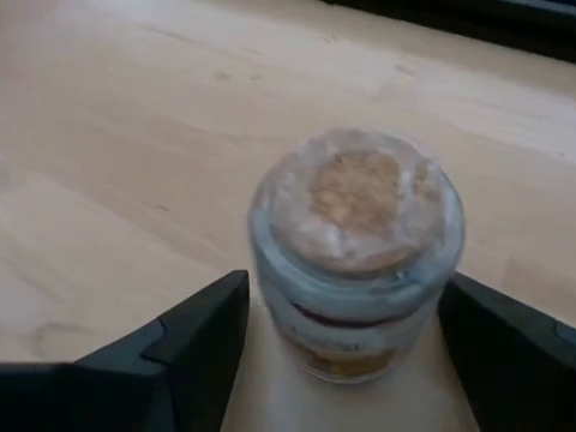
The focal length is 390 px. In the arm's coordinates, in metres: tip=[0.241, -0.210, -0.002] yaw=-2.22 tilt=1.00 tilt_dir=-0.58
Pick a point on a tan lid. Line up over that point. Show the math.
Tan lid: pixel (355, 216)
Going straight down, the gripper lands at: (343, 283)
Error right in the picture ≈ 0.003 m
Error up in the picture ≈ -0.010 m (measured parallel to the ground, though from here the point appears above the landing spot)
Picture right, in the arm's axes = (cos(yaw), sin(yaw)) = (cos(-2.22), sin(-2.22)) = (-0.605, -0.797)
Picture up, in the arm's axes = (-sin(yaw), cos(yaw)) = (0.797, -0.605)
Move = error right · picture right + error up · picture up = 0.003 · (-0.605, -0.797) + (-0.010) · (0.797, -0.605) = (-0.010, 0.004) m
Goal = tip + move = (0.241, -0.210) + (-0.010, 0.004) = (0.231, -0.206) m
Distance to move = √((-0.010)² + 0.004²) = 0.011 m
Already lined up (within 0.02 m)? 0.011 < 0.02, so yes
